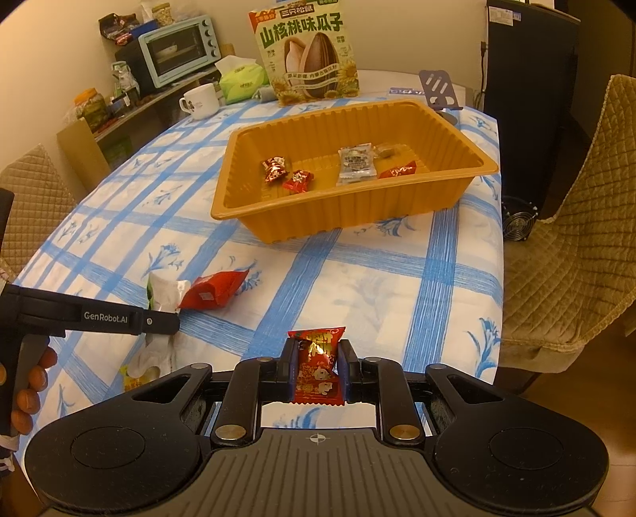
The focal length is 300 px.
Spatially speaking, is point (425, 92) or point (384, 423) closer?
point (384, 423)

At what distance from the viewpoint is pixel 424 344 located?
212 millimetres

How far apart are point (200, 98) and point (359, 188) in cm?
64.9

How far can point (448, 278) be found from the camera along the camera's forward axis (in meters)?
0.246

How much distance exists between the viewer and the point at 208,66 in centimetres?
121.0

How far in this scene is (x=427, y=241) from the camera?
0.911 ft

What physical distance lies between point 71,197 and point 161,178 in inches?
34.32

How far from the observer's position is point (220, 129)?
0.583 metres

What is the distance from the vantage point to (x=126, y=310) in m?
0.175

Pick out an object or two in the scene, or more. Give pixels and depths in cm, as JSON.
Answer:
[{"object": "blue-checked tabletop", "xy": [370, 278], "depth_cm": 26.0}, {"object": "green tissue pack", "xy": [241, 82], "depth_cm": 68.3}, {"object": "white mug", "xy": [202, 102], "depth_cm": 63.8}, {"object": "mint toaster oven", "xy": [179, 50], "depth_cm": 103.3}]

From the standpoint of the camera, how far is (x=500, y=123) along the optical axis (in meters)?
0.725

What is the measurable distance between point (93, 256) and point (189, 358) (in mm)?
290

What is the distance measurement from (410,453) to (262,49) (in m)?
0.689

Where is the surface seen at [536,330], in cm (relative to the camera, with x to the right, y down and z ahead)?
(47.9, 12.1, 51.4)

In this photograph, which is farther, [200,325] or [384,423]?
[200,325]

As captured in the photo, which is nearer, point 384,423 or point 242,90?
point 384,423

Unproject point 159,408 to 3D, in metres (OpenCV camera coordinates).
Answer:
(-0.039, 0.033, 0.060)

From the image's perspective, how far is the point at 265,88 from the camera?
0.629 m
